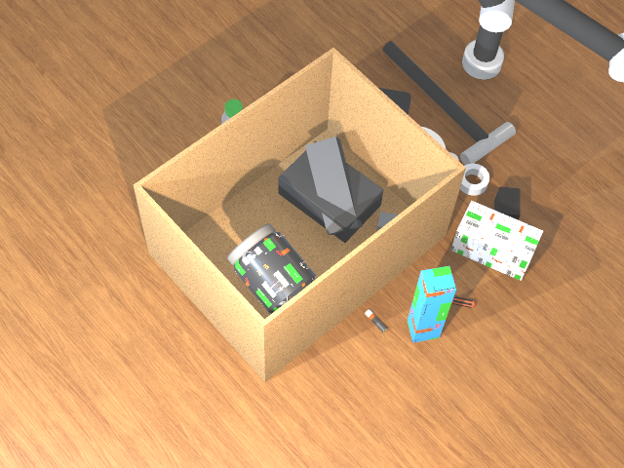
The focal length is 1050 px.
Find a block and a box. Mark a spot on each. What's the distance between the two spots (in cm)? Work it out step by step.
Block: at (508, 202), depth ≈ 176.2 cm
Box: at (496, 240), depth ≈ 169.3 cm
Difference in the image plane ≈ 7.1 cm
Depth difference = 176.2 − 169.3 = 6.9 cm
Distance = √(difference in the image plane² + depth difference²) = √(7.1² + 6.9²) = 9.9 cm
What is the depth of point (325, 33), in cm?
198.1
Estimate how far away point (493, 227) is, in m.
1.70
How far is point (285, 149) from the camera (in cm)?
181.3
